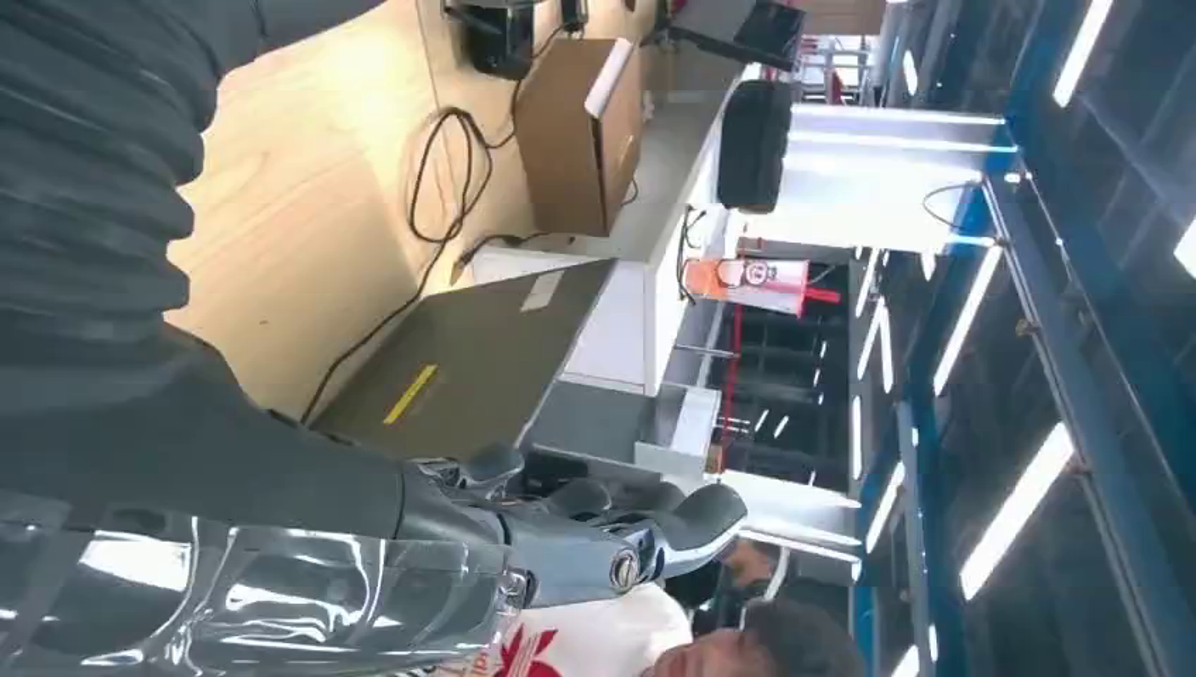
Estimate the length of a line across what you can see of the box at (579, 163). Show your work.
True size ~ 28.3 cm
Opposite edges: (579, 41), (579, 233)
Size in pixels = 233 - 41 = 192 px
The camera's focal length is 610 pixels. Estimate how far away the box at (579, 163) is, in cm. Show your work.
Depth = focal length * true size / size in pixels = 610 * 28.3 / 192 = 89.9 cm
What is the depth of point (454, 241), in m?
0.752
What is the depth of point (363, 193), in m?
0.577
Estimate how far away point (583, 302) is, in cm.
52.0
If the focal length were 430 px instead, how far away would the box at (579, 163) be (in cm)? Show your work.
Depth = focal length * true size / size in pixels = 430 * 28.3 / 192 = 63.4 cm
